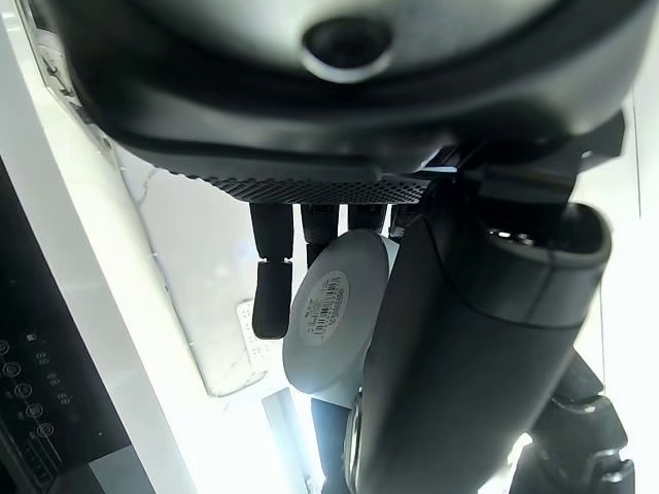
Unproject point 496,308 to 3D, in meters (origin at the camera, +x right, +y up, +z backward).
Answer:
(0.030, -0.009, -0.061)

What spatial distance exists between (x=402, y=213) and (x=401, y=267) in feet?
0.182

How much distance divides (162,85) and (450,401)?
3.31 inches

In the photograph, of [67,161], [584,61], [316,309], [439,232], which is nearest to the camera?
[584,61]

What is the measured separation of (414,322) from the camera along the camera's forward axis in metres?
0.071

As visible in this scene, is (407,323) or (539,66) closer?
(539,66)

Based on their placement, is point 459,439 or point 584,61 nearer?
point 584,61

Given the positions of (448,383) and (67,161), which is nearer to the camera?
(448,383)

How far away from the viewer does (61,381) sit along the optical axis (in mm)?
316

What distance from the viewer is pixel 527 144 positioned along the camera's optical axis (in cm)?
5.7

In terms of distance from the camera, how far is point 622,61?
0.046 metres

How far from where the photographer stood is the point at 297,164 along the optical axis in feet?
0.216

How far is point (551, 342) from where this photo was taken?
0.203 ft

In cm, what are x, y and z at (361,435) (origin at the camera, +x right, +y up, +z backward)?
(0.5, -5.0, -9.0)

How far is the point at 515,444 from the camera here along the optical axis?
0.234ft

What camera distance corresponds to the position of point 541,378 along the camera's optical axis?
65 millimetres

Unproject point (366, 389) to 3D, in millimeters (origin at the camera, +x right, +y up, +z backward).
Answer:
(6, -37, -89)

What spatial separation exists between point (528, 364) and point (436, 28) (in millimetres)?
63

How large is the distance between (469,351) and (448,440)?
0.024m

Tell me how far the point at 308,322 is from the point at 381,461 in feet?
0.192

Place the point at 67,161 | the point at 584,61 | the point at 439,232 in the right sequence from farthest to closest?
the point at 67,161
the point at 439,232
the point at 584,61

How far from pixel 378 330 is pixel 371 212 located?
0.071 m

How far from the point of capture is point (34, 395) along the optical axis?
0.309 metres
